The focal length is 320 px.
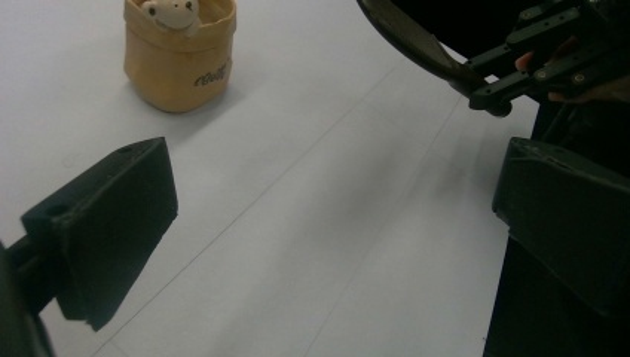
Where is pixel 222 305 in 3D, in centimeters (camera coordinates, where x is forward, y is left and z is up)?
(19.9, 5.7, -7.8)

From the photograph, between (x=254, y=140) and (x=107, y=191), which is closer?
(x=107, y=191)

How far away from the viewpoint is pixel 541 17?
251mm

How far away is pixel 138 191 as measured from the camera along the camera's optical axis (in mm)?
71

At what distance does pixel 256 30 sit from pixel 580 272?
382 mm

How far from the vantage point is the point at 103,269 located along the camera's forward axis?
0.202 ft

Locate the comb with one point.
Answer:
[415, 40]

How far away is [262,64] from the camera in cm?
34.1

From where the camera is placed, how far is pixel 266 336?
19.6 centimetres

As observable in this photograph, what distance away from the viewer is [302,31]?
0.40 metres

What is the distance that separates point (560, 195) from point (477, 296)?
228 mm

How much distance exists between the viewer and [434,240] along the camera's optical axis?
0.917 feet

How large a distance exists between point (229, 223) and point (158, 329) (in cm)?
7.8

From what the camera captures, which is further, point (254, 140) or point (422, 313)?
point (254, 140)

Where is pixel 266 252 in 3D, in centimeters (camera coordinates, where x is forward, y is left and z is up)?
(22.7, 3.4, -5.2)

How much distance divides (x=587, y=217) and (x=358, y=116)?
0.29 meters

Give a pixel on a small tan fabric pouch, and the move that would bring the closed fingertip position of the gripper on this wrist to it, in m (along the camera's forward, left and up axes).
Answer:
(179, 67), offset (0.126, 0.104, 0.076)

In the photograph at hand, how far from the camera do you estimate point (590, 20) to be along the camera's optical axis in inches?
9.27

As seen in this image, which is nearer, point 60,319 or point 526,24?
point 60,319
